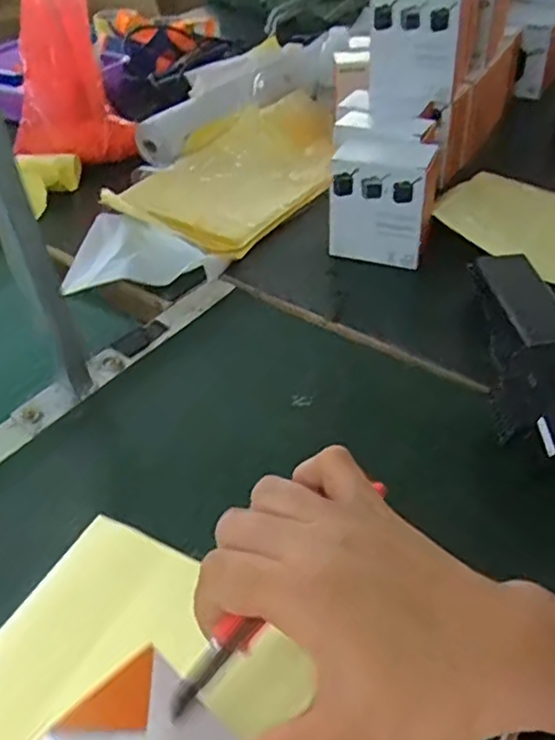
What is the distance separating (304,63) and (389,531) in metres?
0.930

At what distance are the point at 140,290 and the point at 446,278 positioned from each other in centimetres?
31.1

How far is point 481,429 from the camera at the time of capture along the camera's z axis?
471 millimetres

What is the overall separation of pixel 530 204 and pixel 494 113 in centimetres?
31.9

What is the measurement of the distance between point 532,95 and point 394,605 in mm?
1003

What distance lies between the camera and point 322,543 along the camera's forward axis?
26.1 cm

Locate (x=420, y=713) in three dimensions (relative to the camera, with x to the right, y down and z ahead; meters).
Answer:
(0.050, 0.121, 0.234)

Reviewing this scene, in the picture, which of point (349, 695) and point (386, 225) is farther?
point (386, 225)

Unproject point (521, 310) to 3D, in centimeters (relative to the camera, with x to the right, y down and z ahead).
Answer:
(20.4, -5.0, 54.6)

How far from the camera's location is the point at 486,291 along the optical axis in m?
0.592

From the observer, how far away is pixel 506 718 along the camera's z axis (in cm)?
23.9

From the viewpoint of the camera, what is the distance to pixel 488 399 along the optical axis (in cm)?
46.2

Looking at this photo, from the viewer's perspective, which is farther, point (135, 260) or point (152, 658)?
point (135, 260)

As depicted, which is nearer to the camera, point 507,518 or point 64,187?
point 507,518

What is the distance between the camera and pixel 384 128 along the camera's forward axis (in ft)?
2.385

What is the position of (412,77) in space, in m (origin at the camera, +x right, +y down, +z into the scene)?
(0.146, -0.317, 0.704)

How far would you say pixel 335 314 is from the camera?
2.274ft

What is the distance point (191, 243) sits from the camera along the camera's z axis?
711 millimetres

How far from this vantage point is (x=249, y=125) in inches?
35.28

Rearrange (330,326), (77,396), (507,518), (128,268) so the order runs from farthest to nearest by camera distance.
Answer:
1. (128,268)
2. (330,326)
3. (77,396)
4. (507,518)

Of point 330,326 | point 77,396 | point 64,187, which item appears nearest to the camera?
point 77,396

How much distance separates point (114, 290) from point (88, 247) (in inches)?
3.65
